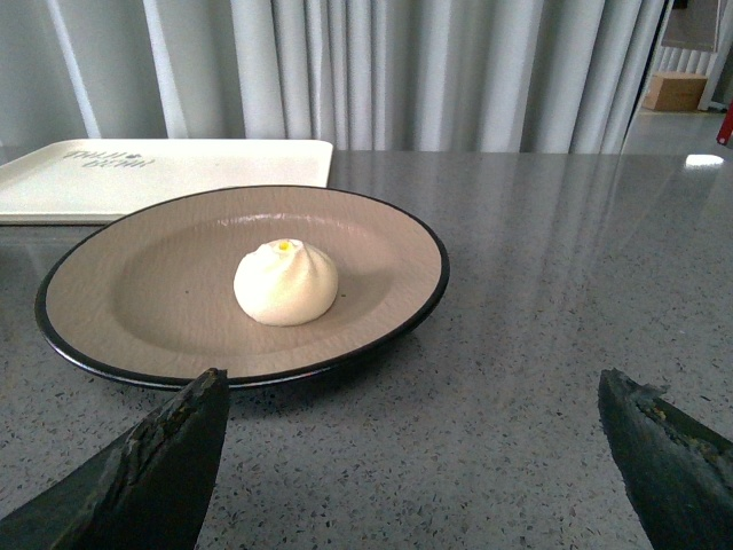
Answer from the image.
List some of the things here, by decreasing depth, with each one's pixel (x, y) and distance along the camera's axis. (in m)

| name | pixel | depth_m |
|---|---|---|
| white curtain | [543, 76] | 0.637 |
| white tray | [76, 181] | 0.523 |
| brown plate | [147, 299] | 0.262 |

